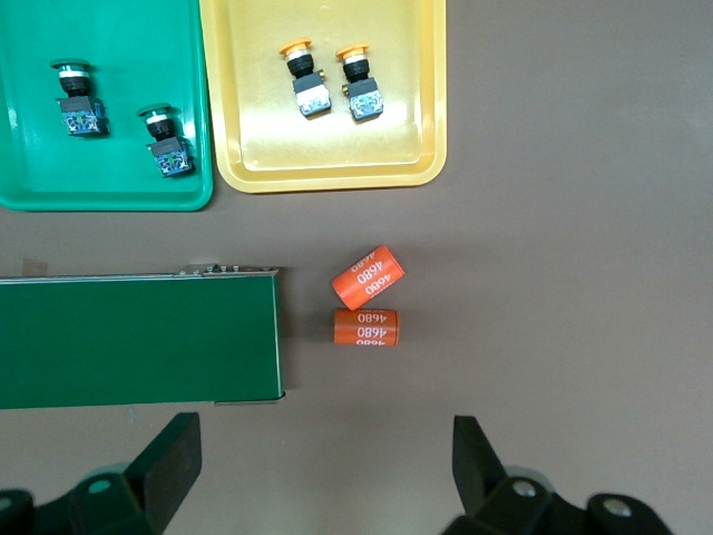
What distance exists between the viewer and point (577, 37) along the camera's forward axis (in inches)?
19.82

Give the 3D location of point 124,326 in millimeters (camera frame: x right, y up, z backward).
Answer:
(-264, -64, -481)

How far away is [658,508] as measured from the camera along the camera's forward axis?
648 millimetres

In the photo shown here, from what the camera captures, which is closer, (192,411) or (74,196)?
(74,196)

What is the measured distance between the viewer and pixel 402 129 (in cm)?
51.9

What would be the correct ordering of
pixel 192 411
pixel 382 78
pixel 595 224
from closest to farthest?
1. pixel 382 78
2. pixel 595 224
3. pixel 192 411

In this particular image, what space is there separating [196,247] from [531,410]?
1.651 feet

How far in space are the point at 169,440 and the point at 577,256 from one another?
554 millimetres

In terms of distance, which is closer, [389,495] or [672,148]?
[672,148]

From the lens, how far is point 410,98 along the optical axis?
511 millimetres

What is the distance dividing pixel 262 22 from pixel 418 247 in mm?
320

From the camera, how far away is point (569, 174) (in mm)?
536

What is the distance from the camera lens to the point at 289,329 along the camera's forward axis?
0.562 metres

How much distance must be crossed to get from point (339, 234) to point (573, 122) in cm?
31.8

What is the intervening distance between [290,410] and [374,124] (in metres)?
0.389

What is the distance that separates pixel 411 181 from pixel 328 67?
0.164 metres

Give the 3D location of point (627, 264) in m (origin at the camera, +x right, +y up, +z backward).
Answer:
(0.354, 0.006, -0.564)

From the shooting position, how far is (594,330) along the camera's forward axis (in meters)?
0.582

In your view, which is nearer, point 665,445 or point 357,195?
point 357,195

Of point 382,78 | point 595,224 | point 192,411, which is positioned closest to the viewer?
point 382,78

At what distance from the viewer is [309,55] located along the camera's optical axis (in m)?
0.474

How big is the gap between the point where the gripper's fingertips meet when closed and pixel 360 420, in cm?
45.5

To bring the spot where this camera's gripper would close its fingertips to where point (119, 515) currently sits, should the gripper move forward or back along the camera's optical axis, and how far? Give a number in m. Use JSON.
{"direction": "back", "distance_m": 0.070}

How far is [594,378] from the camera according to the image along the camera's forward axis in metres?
0.596

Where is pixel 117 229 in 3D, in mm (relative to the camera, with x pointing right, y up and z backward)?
(-297, 50, -526)

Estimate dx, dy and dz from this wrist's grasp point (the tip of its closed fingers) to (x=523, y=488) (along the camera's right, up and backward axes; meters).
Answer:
(0.050, 0.007, 0.061)

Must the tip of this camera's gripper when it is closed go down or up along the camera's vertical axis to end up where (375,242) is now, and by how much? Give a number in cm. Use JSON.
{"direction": "up", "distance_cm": 9.4}
